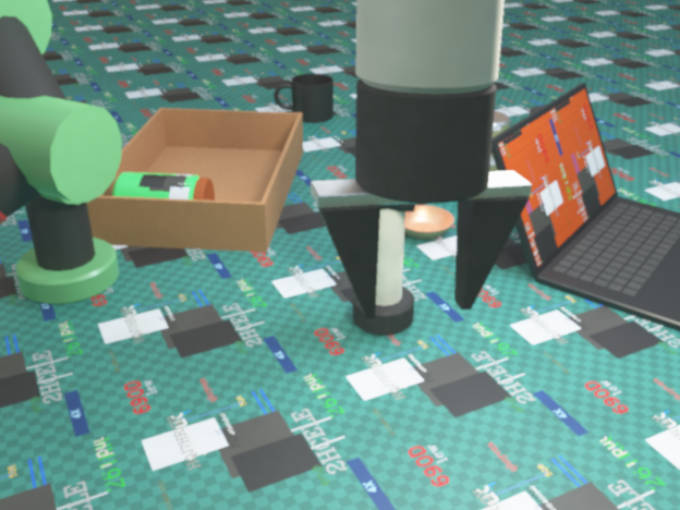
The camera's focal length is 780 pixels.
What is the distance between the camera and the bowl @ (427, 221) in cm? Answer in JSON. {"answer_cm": 117.5}
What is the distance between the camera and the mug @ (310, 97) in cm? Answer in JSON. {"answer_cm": 154.3}
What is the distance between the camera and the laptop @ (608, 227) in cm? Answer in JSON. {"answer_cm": 114.5}
